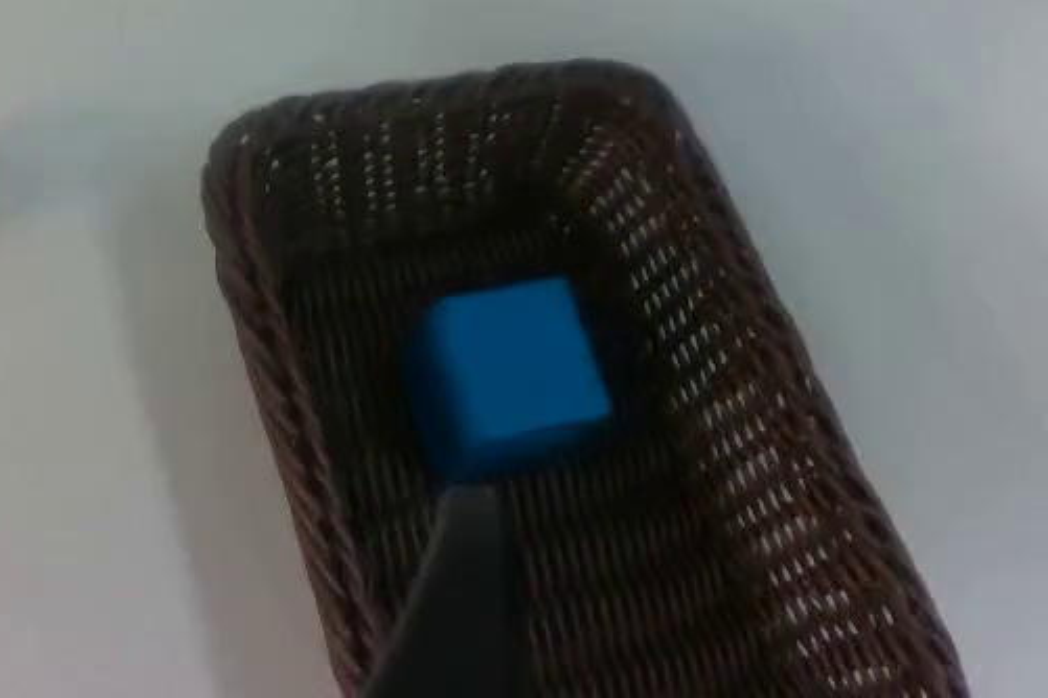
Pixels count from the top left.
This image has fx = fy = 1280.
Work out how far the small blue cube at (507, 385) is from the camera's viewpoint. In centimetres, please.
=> 41.3
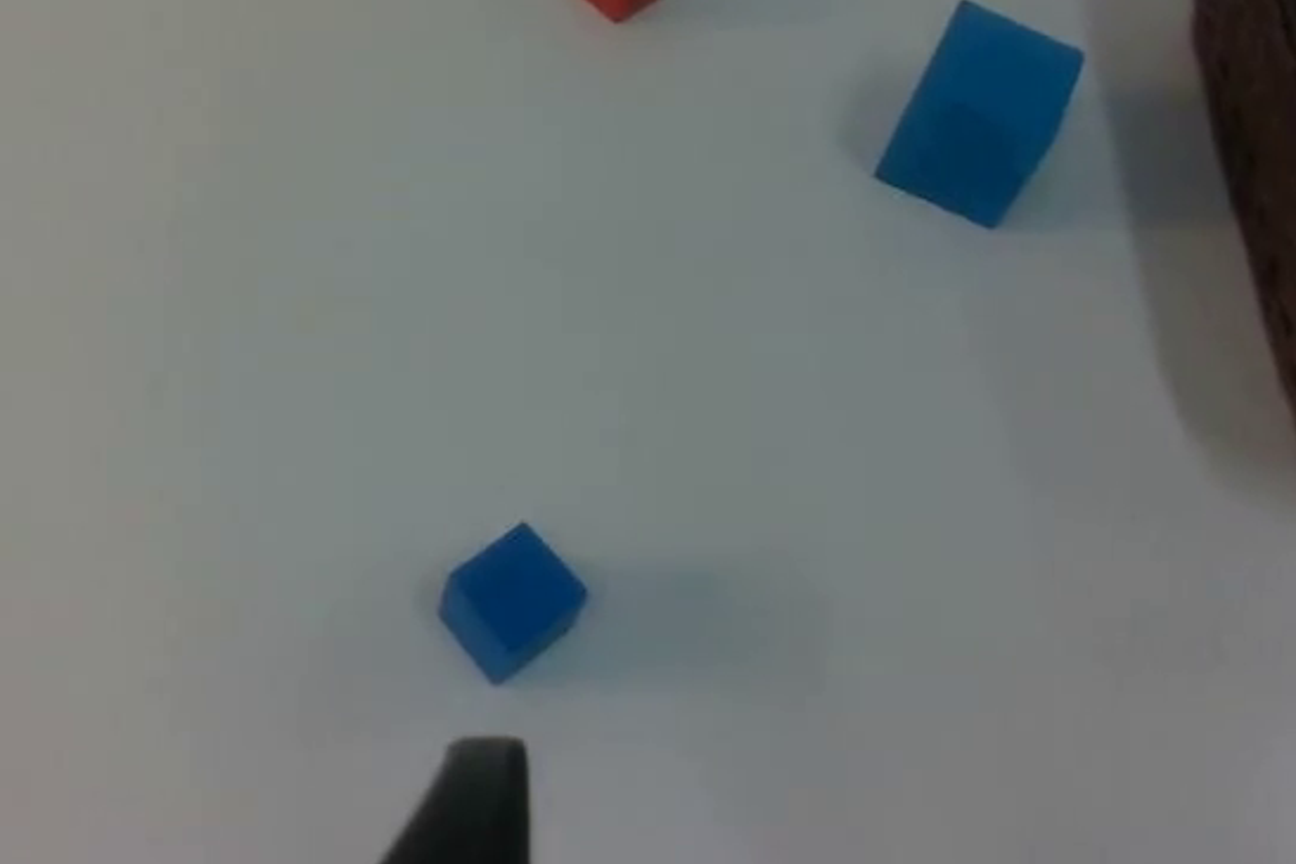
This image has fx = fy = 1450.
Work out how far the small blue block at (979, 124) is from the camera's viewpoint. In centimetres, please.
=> 49.9
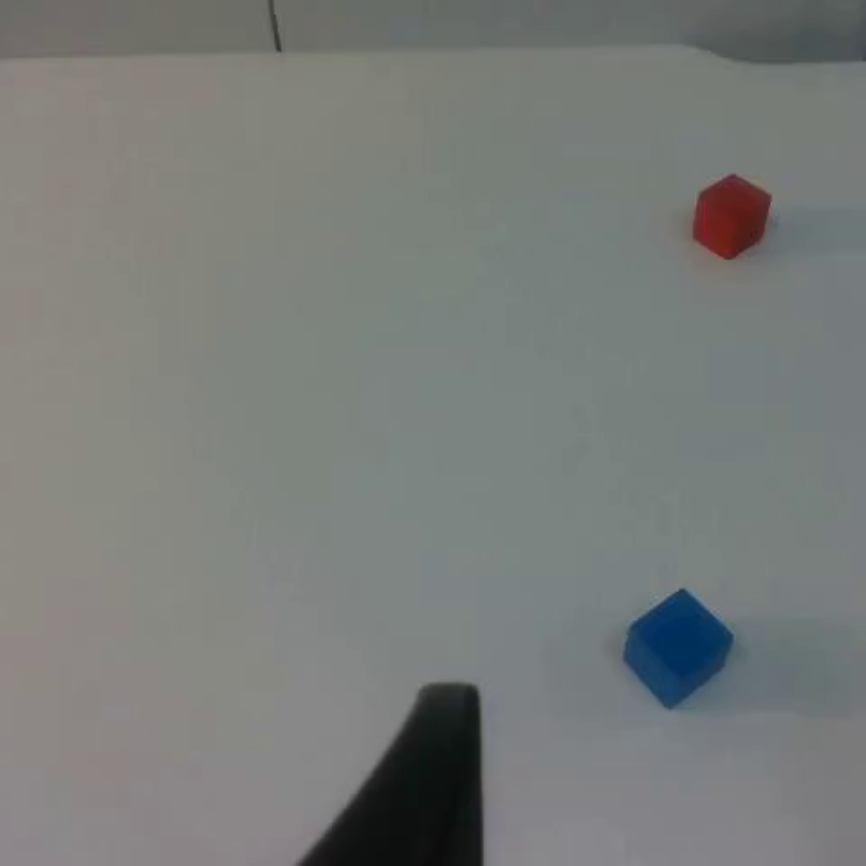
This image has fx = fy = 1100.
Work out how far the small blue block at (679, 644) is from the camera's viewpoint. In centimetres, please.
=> 42.0
